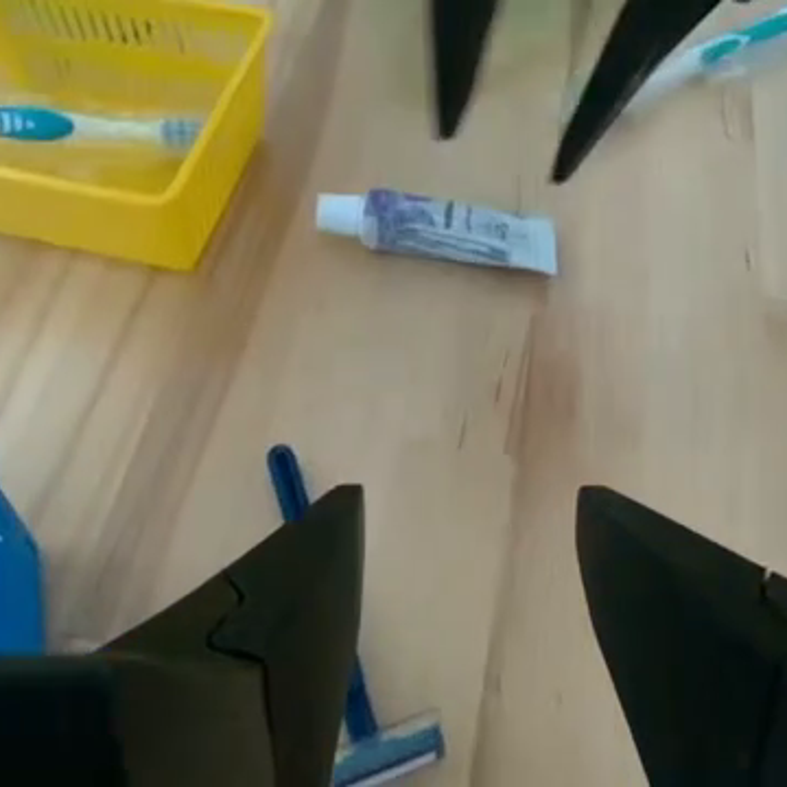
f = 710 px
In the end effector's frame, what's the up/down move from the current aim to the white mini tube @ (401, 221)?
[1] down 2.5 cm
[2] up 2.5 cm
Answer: 2
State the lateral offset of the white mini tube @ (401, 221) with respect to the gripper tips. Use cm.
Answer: Left 1.5 cm
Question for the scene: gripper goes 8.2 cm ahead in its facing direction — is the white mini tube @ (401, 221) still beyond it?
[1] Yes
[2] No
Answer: 1
